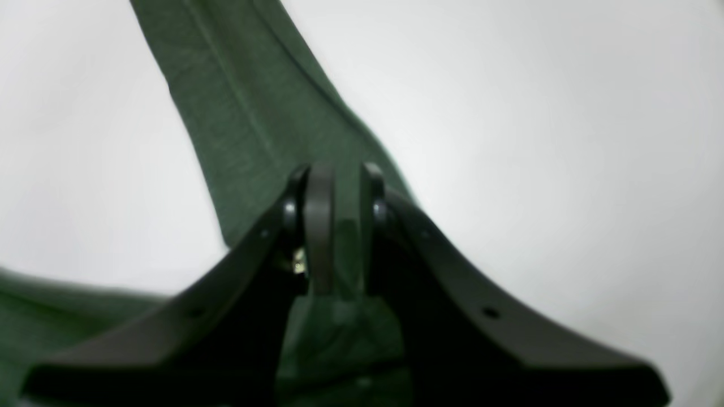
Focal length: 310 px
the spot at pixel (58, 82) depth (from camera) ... 22 centimeters
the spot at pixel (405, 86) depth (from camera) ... 19 centimeters
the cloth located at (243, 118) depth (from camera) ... 19 centimeters
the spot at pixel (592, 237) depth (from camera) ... 18 centimeters
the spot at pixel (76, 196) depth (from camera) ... 21 centimeters
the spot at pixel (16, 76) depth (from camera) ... 22 centimeters
